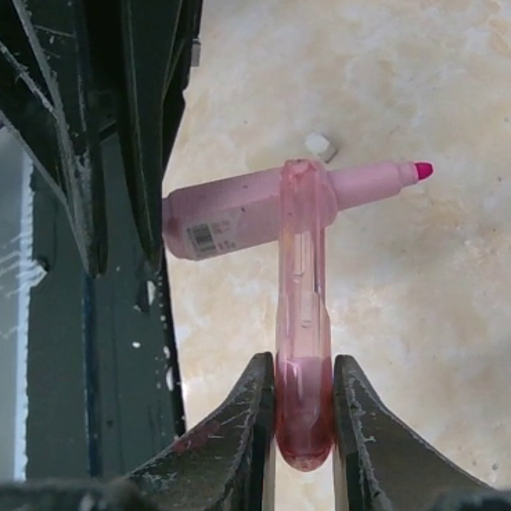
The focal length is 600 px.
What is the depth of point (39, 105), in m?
0.169
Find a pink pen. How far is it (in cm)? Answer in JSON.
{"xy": [306, 200], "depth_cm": 15.7}
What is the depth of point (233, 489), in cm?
7.2
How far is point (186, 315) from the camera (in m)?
0.371
